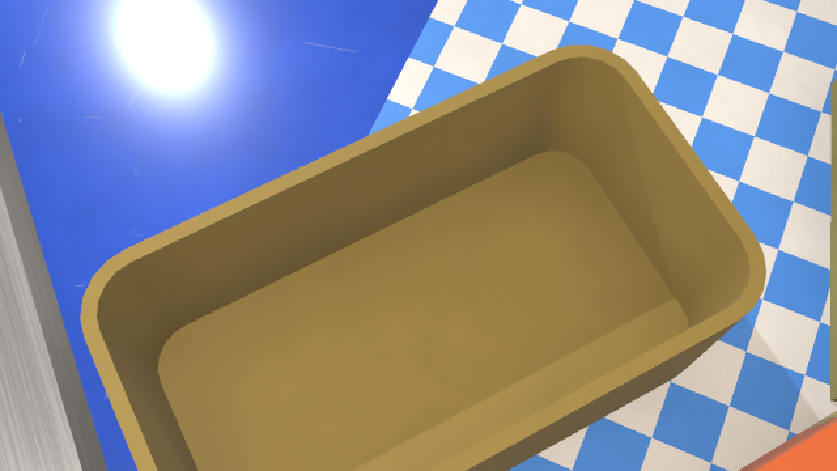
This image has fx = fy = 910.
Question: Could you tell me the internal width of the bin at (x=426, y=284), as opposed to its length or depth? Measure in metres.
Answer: about 0.10 metres

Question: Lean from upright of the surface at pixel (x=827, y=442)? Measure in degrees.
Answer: about 90 degrees

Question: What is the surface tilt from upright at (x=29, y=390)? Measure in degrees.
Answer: about 90 degrees

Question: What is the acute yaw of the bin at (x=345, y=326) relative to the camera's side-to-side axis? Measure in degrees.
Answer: about 28 degrees

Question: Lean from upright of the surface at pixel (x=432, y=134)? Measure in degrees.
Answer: about 0 degrees

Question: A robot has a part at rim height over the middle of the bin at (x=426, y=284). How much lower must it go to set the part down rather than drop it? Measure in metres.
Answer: about 0.07 metres

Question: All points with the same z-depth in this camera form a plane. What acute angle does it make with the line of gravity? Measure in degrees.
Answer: about 68 degrees

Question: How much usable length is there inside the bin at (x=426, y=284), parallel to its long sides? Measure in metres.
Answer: about 0.20 metres

